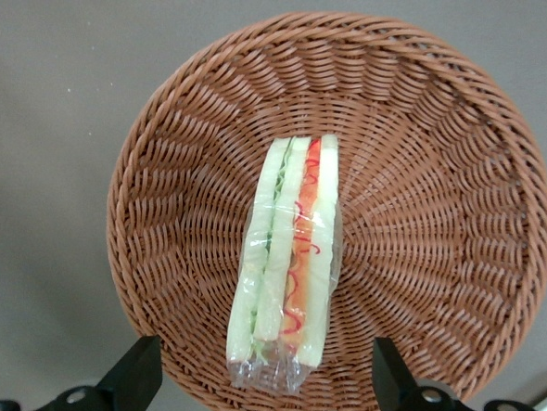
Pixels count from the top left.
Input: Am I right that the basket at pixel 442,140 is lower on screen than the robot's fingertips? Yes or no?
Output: No.
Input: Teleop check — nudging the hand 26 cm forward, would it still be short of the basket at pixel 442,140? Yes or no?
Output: No.
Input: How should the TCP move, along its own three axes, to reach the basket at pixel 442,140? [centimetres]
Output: Move the gripper 11.5 cm right, 9.7 cm up and 10.4 cm forward.
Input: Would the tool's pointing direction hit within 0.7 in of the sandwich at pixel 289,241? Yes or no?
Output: No.
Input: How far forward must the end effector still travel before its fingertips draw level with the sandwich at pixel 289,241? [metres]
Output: 0.042 m or so.
